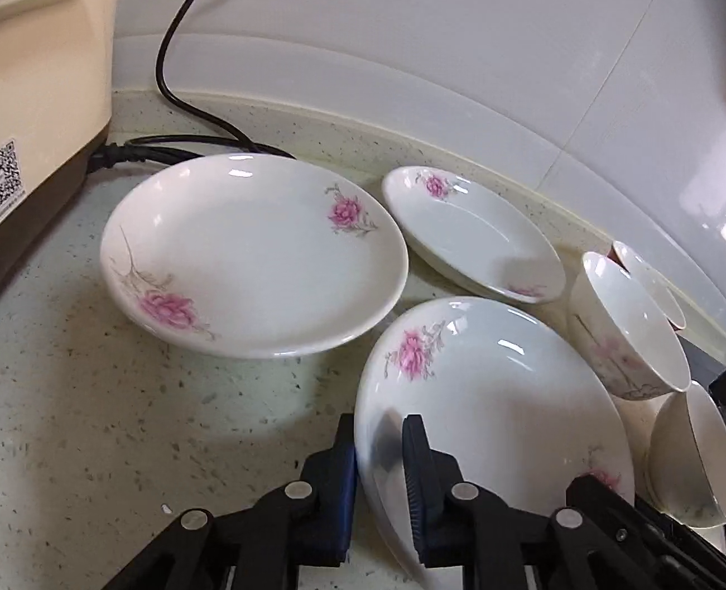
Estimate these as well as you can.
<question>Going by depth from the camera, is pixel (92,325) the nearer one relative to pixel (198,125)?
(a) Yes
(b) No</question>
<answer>a</answer>
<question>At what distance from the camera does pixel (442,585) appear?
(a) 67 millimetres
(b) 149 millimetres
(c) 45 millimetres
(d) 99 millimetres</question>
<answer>a</answer>
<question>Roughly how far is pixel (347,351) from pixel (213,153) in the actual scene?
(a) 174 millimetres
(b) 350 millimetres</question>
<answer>a</answer>
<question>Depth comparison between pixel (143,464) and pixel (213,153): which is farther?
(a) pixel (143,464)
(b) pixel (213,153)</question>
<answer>b</answer>
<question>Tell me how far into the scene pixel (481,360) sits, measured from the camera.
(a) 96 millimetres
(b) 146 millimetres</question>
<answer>b</answer>
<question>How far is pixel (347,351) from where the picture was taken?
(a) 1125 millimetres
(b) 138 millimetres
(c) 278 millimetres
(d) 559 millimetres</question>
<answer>b</answer>
